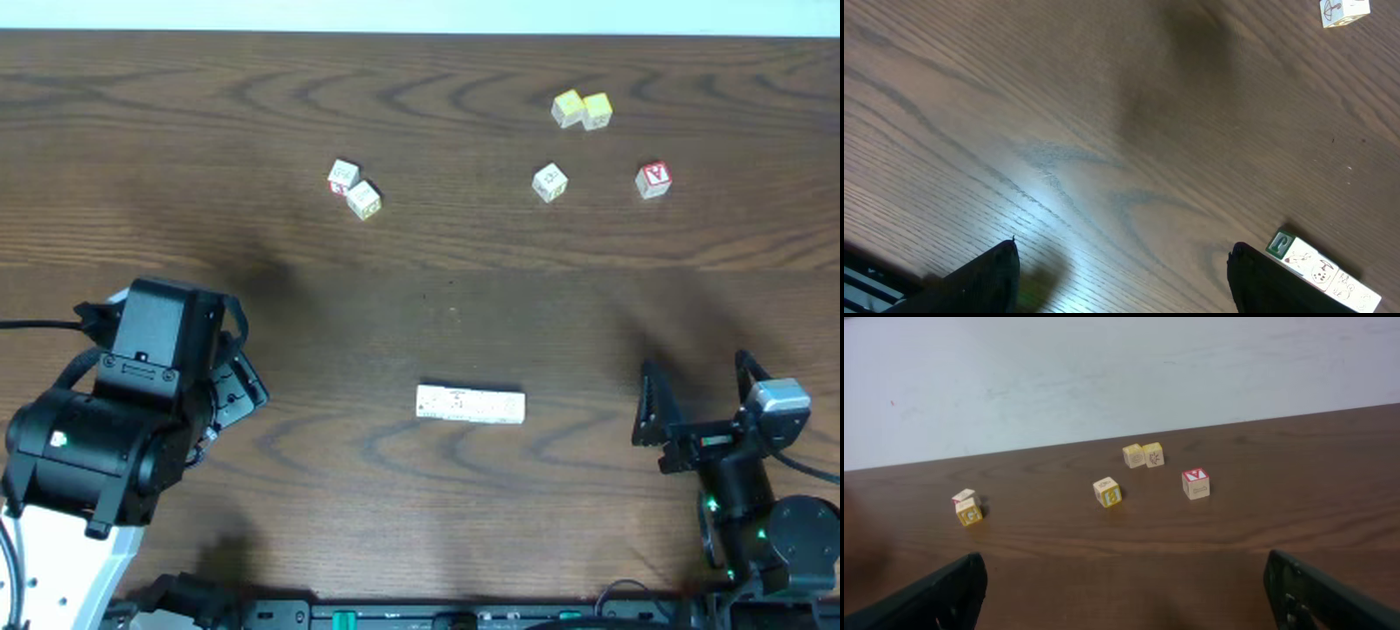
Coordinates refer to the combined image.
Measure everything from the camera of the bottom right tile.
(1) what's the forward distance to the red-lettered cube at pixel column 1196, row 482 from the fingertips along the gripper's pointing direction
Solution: 26.3 cm.
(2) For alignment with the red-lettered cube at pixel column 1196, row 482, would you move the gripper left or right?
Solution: Right.
